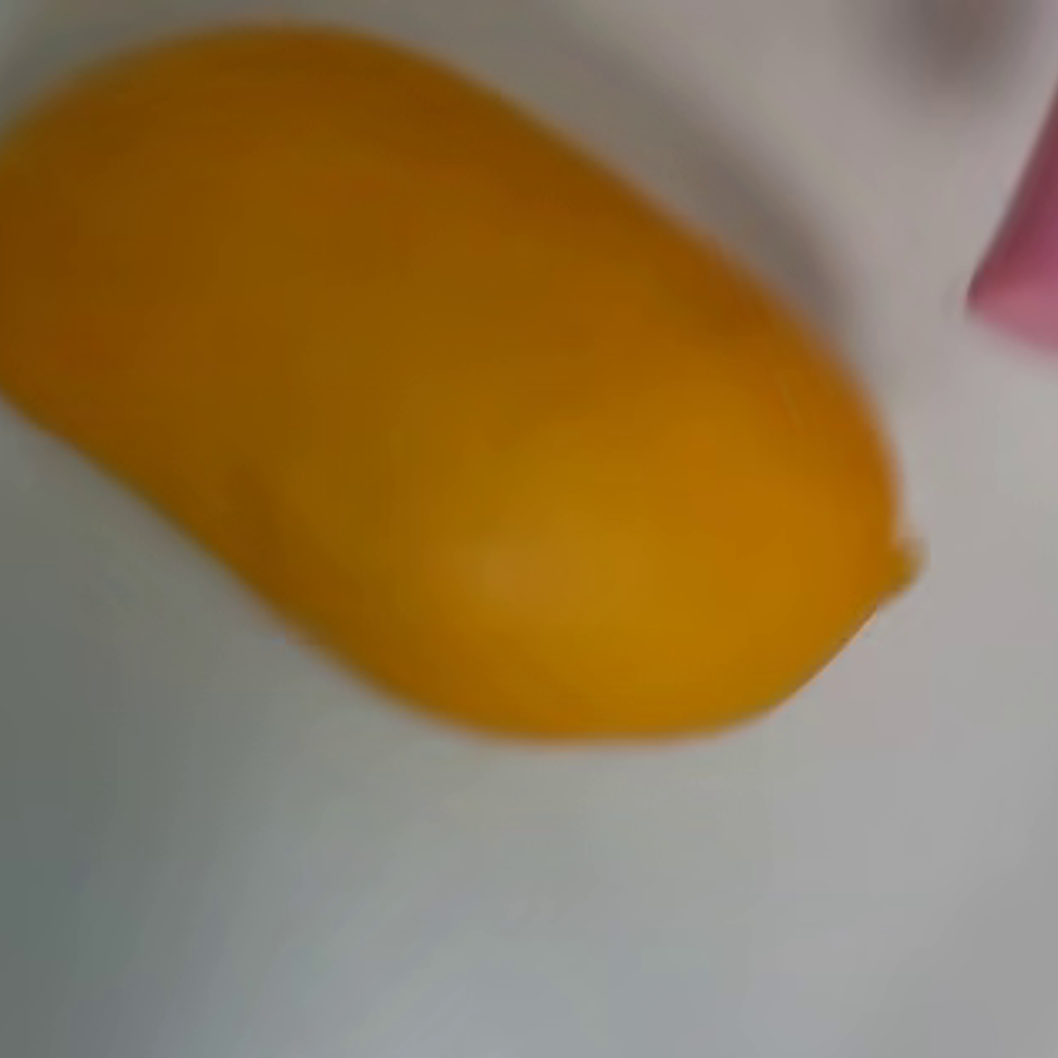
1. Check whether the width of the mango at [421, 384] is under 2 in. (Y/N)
N
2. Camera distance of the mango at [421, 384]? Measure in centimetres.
That's 25 cm.
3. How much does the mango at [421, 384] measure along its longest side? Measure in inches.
Looks like 5 in.
